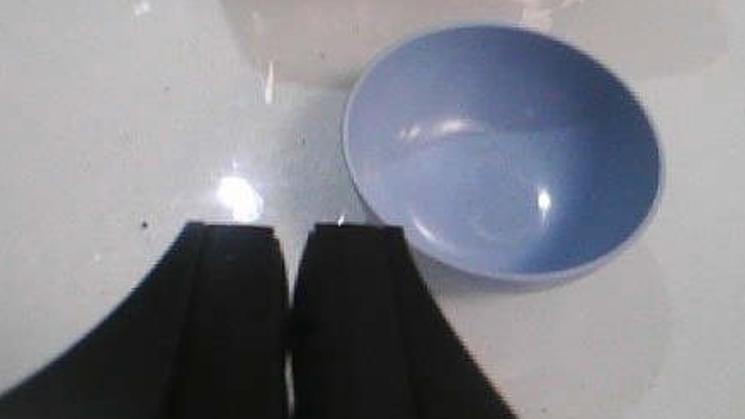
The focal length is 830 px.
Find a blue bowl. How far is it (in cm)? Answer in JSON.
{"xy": [495, 143], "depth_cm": 41.3}
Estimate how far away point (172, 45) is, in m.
0.466
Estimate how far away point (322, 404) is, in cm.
8.0
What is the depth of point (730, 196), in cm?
40.0
